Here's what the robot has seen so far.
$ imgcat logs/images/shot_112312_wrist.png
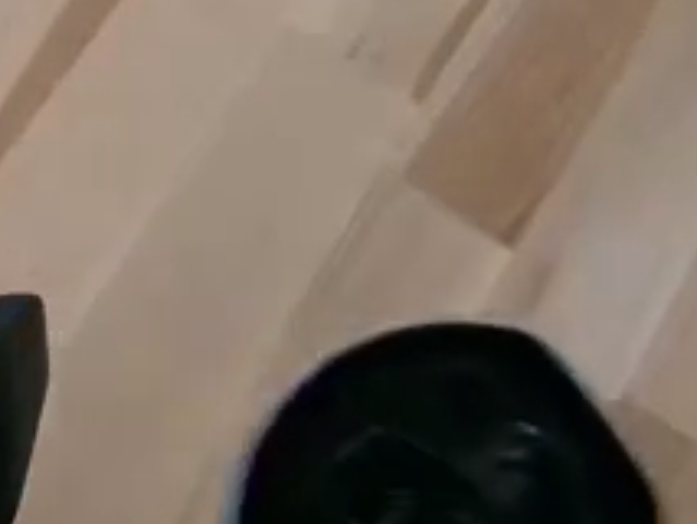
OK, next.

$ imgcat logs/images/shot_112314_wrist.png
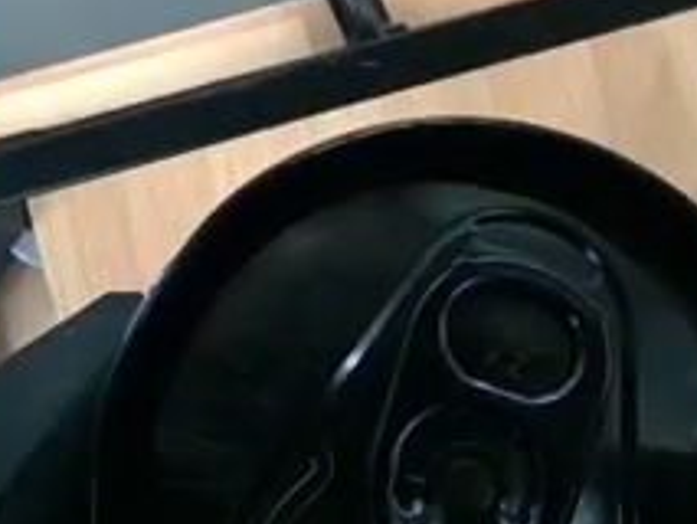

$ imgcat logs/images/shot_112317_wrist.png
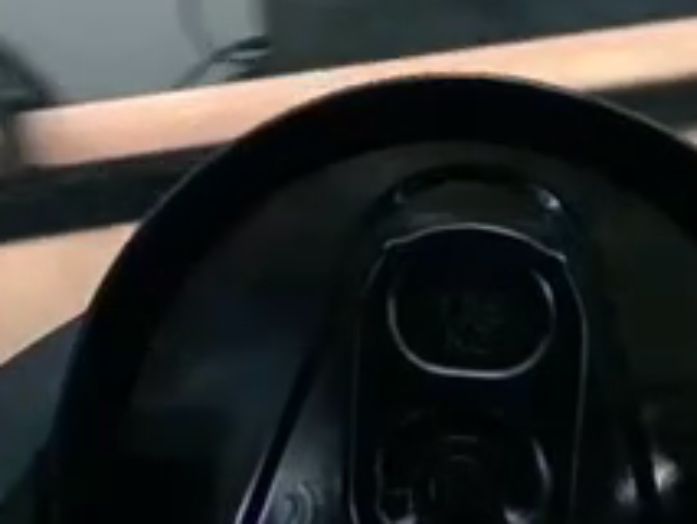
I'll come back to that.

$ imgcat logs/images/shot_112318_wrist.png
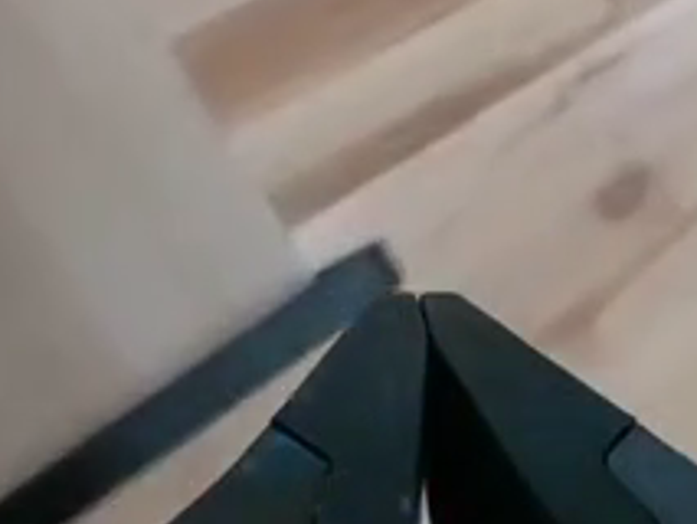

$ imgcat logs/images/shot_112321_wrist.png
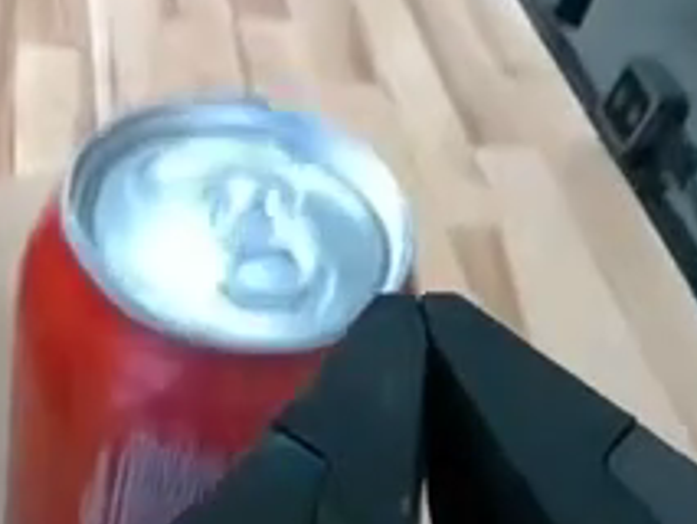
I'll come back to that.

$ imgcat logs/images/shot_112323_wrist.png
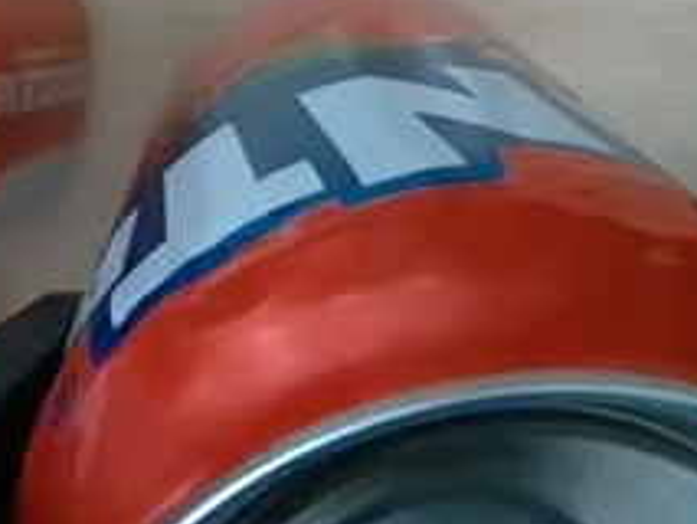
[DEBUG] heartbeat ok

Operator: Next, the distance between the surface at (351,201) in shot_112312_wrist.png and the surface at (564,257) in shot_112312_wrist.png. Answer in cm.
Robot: approx. 6.2 cm
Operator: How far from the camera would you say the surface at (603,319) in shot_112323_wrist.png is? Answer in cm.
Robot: approx. 6.1 cm
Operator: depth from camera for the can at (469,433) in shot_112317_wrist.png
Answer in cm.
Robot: approx. 7.4 cm
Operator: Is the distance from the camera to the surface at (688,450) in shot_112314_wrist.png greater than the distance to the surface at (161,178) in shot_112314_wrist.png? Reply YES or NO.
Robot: NO
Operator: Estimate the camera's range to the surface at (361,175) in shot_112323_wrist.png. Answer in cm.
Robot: approx. 7.2 cm
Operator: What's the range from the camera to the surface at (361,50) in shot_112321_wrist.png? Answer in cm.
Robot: approx. 68.8 cm
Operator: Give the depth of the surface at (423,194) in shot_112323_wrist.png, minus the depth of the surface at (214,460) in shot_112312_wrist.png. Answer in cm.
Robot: -21.8 cm
